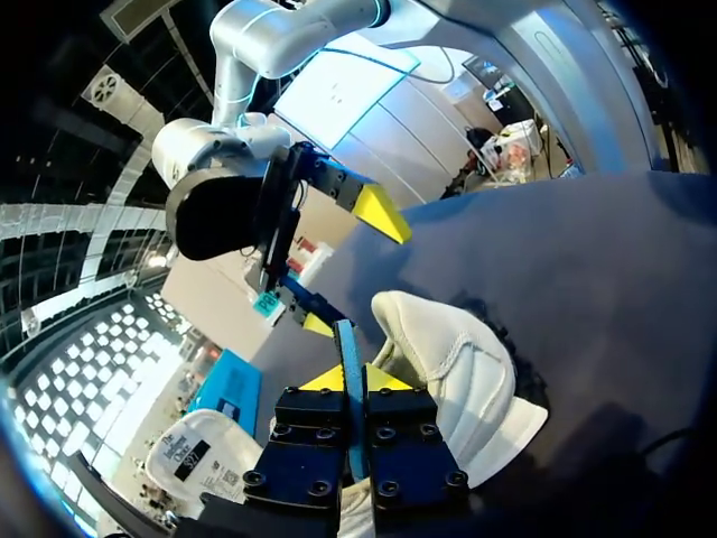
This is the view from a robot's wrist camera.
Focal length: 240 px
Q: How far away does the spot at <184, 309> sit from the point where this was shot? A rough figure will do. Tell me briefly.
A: The z-distance from the camera to the spot at <184, 309> is 216 centimetres.
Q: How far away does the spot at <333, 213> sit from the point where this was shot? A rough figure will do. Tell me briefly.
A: The z-distance from the camera to the spot at <333, 213> is 206 centimetres.
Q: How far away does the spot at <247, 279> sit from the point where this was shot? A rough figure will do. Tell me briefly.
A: The z-distance from the camera to the spot at <247, 279> is 173 centimetres.
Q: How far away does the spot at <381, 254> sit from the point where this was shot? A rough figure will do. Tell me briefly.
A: The z-distance from the camera to the spot at <381, 254> is 52 centimetres.
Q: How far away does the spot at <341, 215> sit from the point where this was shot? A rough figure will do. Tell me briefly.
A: The z-distance from the camera to the spot at <341, 215> is 208 centimetres.
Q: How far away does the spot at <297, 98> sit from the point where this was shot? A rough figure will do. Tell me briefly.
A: The z-distance from the camera to the spot at <297, 98> is 145 centimetres.
